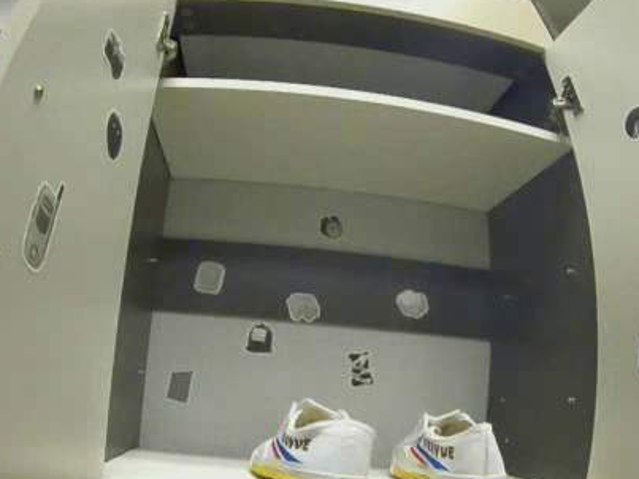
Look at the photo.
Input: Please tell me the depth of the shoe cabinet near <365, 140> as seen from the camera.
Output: 62.6 cm
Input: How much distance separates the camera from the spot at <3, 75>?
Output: 18.0 cm
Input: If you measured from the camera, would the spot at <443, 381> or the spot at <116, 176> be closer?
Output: the spot at <116, 176>
